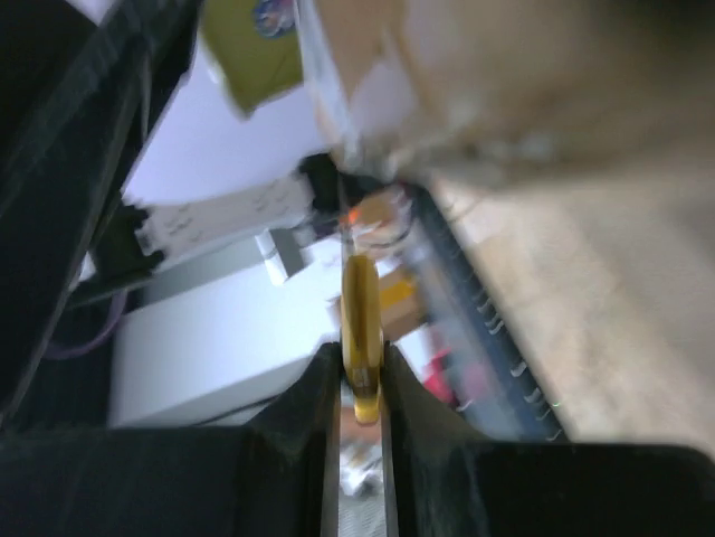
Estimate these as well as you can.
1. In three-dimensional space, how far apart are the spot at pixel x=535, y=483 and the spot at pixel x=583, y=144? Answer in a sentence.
The distance of the spot at pixel x=535, y=483 from the spot at pixel x=583, y=144 is about 5.8 inches.
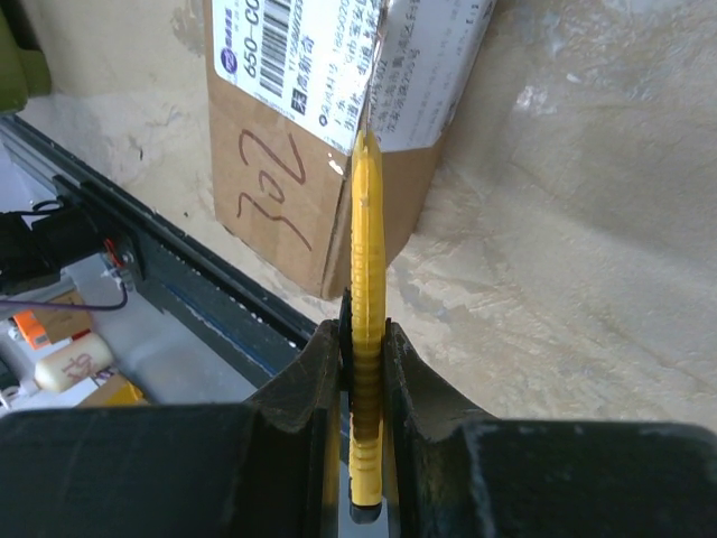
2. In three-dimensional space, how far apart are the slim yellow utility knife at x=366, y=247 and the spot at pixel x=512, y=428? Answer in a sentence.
The distance of the slim yellow utility knife at x=366, y=247 from the spot at pixel x=512, y=428 is about 3.3 inches.
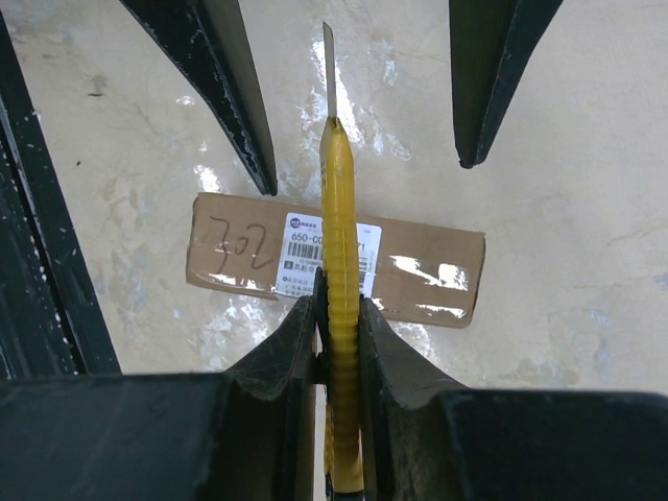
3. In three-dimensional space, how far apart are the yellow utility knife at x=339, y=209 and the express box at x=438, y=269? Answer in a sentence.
The distance of the yellow utility knife at x=339, y=209 from the express box at x=438, y=269 is about 8.8 inches.
